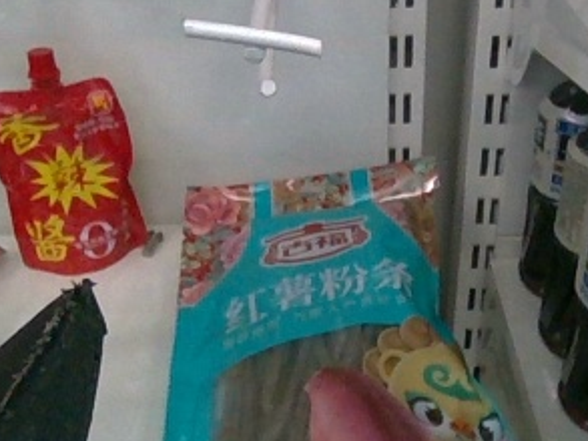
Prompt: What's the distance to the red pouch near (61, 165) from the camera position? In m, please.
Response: It's 0.567 metres away.

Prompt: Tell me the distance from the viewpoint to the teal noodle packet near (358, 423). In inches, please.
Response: The camera is 16.4 inches from the teal noodle packet near (358, 423).

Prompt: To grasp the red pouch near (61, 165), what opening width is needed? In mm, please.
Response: Roughly 94 millimetres.

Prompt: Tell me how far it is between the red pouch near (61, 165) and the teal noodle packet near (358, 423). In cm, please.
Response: Approximately 28.8 centimetres.

